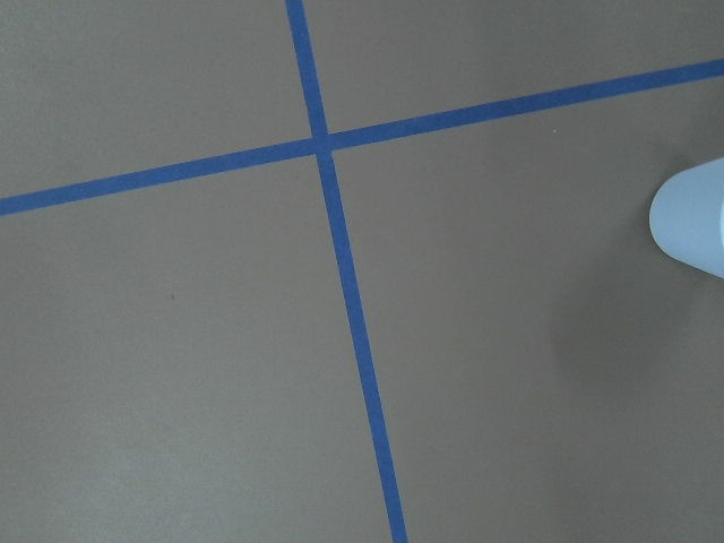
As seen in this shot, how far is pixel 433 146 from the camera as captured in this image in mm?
321

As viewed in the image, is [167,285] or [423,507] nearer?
[167,285]

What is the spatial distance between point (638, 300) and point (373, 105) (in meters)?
0.208

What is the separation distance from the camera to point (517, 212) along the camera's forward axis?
0.327m

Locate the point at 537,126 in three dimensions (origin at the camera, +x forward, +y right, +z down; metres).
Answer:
(0.321, 0.107, -0.090)

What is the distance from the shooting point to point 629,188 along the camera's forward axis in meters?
0.326

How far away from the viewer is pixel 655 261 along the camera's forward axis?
1.091ft

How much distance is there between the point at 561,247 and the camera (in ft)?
1.083

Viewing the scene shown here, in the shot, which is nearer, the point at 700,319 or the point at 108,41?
the point at 108,41

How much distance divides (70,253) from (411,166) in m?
0.218

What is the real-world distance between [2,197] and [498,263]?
0.309 m

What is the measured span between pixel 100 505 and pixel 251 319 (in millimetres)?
163

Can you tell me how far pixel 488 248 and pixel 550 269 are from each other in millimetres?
42

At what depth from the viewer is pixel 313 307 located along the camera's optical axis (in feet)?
1.090

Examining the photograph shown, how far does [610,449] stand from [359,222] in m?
0.225

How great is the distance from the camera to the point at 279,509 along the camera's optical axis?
350 millimetres

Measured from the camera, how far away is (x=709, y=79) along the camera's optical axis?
12.56 inches

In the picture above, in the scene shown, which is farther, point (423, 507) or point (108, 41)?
point (423, 507)

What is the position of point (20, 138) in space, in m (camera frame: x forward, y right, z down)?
(0.317, -0.207, -0.082)

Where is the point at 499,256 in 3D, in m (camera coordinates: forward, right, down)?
(0.330, 0.086, -0.011)

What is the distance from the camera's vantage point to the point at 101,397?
0.338 m
